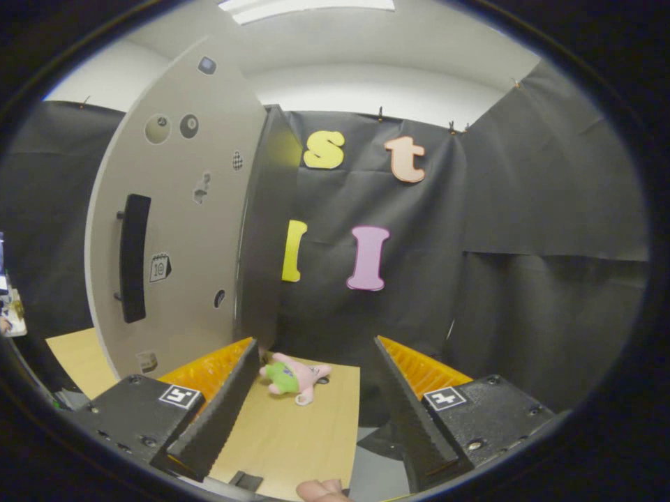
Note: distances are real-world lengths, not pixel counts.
Measure point <207, 263> to point <332, 106>, straight line.
Answer:
Around 123.5 centimeters.
i need the depth for point <325, 263>
Answer:
Around 99.6 centimeters.
Find how much deeper point <301, 170> is than point <199, 272> in this image.
Answer:
Around 67.3 centimeters.
For point <332, 106> and point <207, 263>, how much farther from the camera is the first?
Answer:
Around 68.2 centimeters.
i need the depth for point <460, 231>
Answer:
Around 91.9 centimeters.
